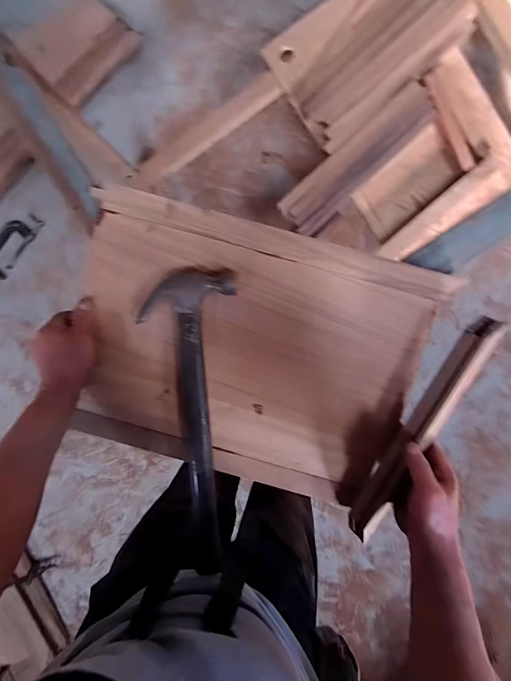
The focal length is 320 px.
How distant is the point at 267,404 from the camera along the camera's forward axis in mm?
444

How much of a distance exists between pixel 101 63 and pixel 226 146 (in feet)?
1.745

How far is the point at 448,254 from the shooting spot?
1.454ft

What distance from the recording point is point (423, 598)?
13.86 inches

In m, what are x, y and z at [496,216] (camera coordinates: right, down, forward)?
(0.328, -0.169, 0.436)

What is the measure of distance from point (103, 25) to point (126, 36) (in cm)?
7.3

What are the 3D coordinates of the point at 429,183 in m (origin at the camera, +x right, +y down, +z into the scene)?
(0.494, -0.445, 0.909)

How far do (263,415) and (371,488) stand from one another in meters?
0.168

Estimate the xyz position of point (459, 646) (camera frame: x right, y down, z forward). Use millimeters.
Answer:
(203, 305, 318)

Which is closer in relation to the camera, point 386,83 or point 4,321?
point 386,83

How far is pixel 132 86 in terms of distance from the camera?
114.2 cm

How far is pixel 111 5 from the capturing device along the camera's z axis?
1.073 meters

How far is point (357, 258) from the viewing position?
0.421 meters

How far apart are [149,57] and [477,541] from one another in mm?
2135

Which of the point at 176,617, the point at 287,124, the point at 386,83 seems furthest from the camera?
the point at 287,124

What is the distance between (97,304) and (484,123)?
1.069 m

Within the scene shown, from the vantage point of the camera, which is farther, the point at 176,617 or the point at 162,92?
the point at 162,92

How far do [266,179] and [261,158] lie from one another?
73 millimetres

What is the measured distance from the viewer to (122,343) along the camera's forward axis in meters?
0.440

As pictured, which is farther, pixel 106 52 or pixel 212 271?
pixel 106 52

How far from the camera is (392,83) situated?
84.6cm

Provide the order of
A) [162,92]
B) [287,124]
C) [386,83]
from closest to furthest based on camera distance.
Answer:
[386,83] < [287,124] < [162,92]

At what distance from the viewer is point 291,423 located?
0.442 metres
